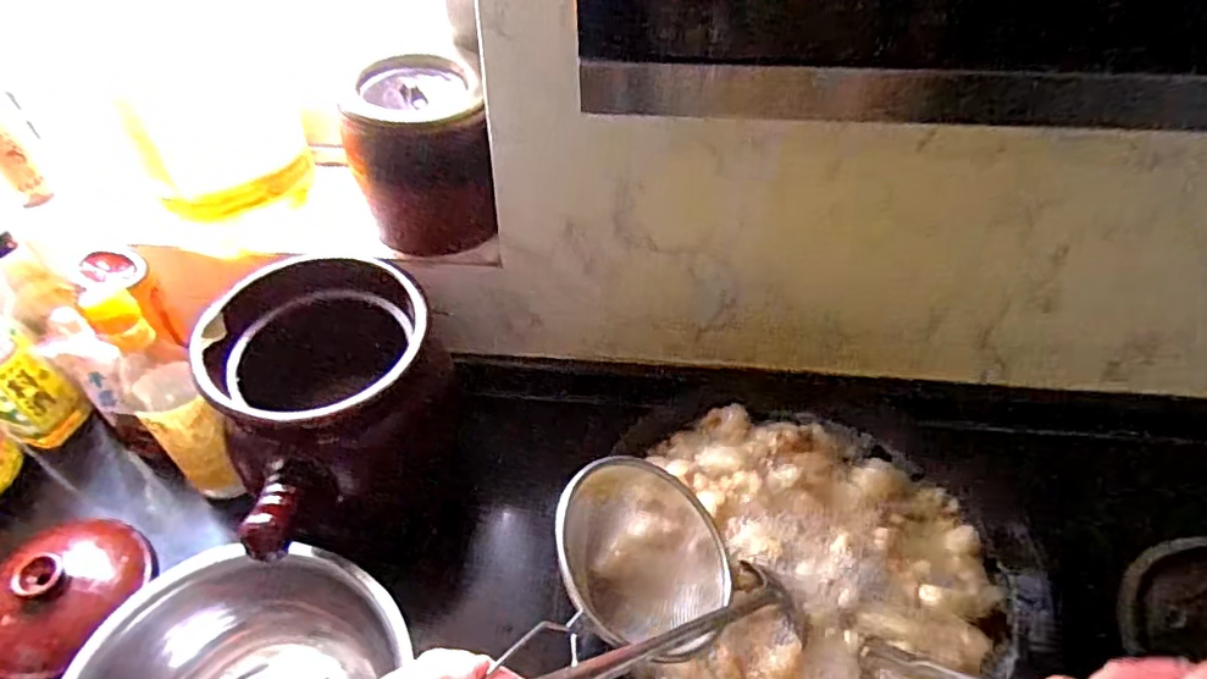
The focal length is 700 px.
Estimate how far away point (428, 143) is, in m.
0.58
